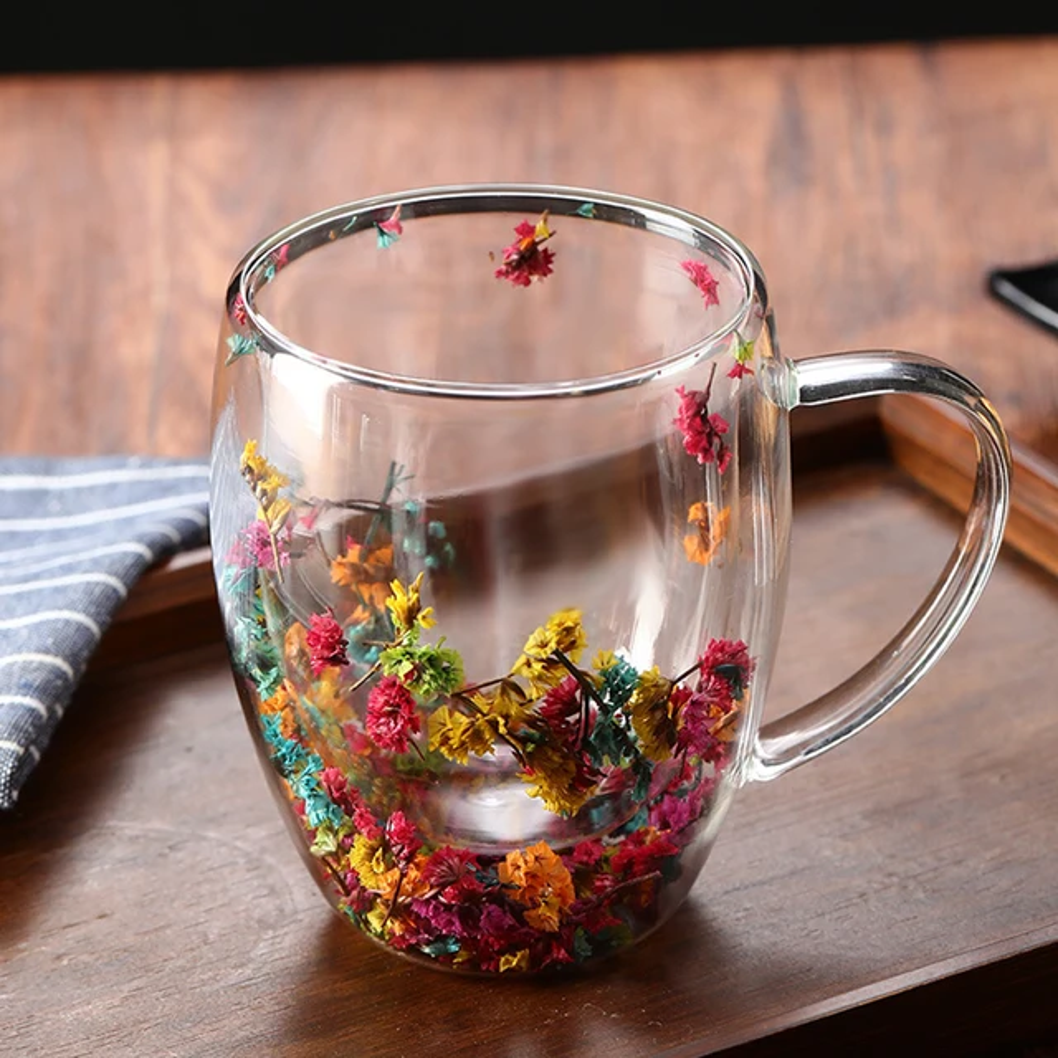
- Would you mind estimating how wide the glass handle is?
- approximately 1.7 inches
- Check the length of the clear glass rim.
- approximately 3.4 inches
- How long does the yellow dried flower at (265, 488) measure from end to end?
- approximately 0.8 inches
